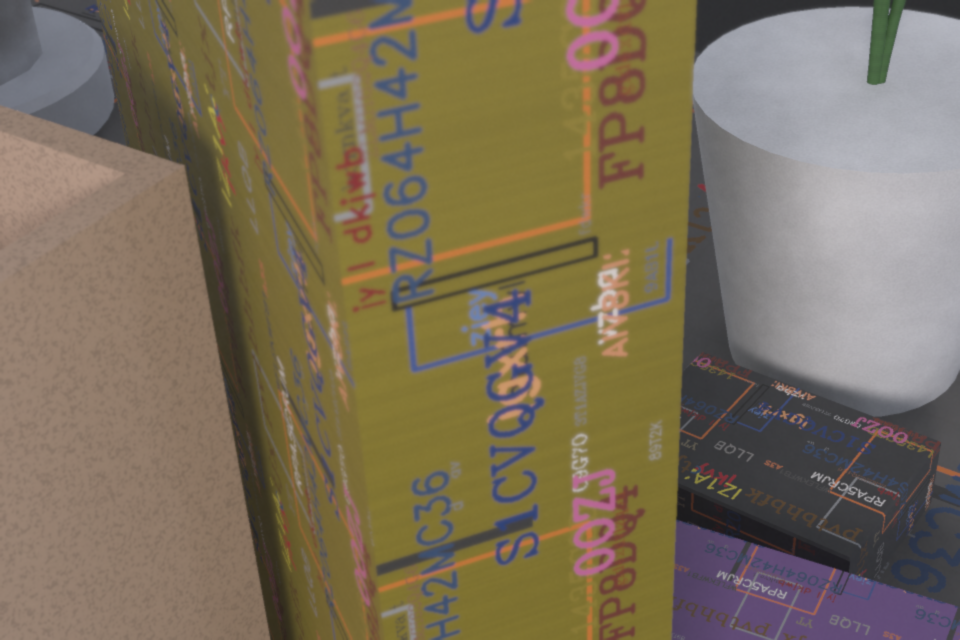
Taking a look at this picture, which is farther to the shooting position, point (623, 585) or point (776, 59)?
point (776, 59)

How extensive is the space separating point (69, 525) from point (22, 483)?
0.016 meters

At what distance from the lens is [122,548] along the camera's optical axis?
27.9 centimetres

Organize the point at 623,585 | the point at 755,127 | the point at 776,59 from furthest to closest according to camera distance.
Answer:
the point at 776,59
the point at 755,127
the point at 623,585

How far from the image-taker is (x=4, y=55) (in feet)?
2.332

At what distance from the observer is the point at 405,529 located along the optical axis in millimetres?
233

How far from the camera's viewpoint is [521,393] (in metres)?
0.227

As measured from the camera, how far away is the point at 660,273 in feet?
0.737

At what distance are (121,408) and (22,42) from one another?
49.8 centimetres

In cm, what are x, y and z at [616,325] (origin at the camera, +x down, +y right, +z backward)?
(0.1, 2.0, -22.7)

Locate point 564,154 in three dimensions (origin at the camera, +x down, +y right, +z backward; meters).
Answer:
(-0.023, 0.012, -0.207)

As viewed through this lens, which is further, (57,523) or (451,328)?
(57,523)

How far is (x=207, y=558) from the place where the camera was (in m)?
0.302

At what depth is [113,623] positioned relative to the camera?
28.3 cm

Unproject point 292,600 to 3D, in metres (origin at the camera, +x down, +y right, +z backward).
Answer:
(0.063, -0.042, -0.343)

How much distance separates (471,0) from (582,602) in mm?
113

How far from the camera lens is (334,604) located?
28.5 centimetres

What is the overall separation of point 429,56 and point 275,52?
2.7cm

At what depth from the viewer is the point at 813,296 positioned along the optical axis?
0.507 meters

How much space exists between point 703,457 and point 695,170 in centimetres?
23.4

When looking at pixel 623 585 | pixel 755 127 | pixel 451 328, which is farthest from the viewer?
pixel 755 127

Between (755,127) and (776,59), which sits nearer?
(755,127)
